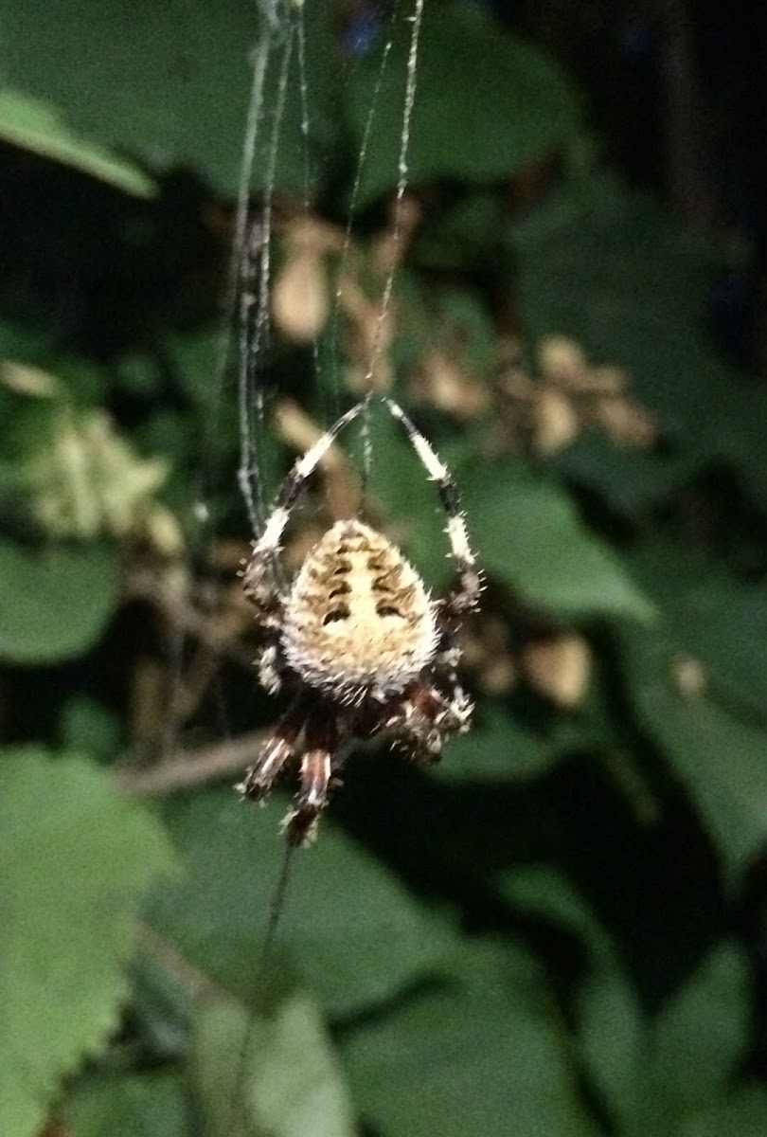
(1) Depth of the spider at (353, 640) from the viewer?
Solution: About 5.3 inches from the camera.
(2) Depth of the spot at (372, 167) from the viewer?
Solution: About 6.5 inches from the camera.
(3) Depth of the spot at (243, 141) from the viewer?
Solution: About 6.0 inches from the camera.
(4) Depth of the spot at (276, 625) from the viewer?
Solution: About 5.5 inches from the camera.
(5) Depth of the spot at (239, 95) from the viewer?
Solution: About 5.9 inches from the camera.
